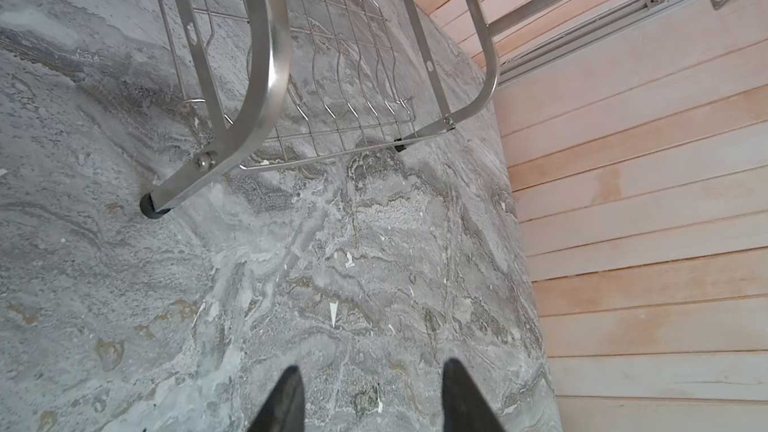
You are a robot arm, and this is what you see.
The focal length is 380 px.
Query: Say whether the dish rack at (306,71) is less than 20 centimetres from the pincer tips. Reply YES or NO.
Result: NO
